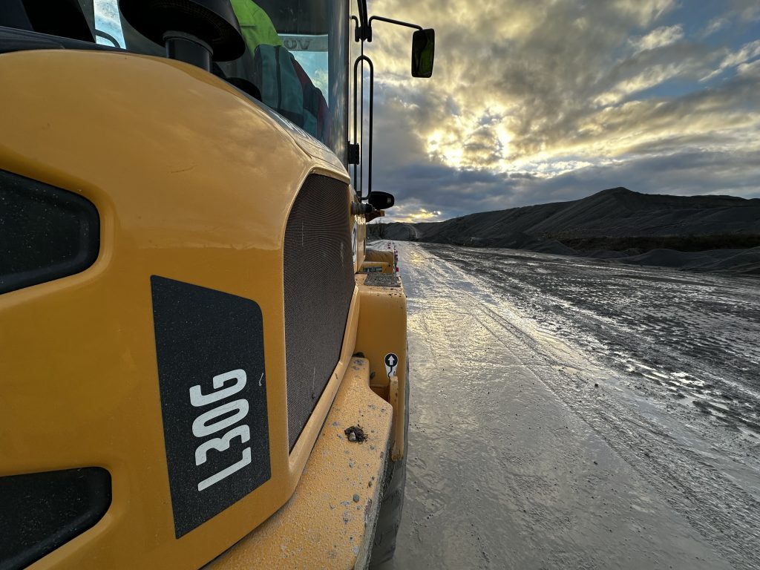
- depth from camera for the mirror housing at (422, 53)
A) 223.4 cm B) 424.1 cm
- A
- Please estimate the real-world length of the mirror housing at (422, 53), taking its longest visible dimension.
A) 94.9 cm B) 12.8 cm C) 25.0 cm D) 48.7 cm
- C
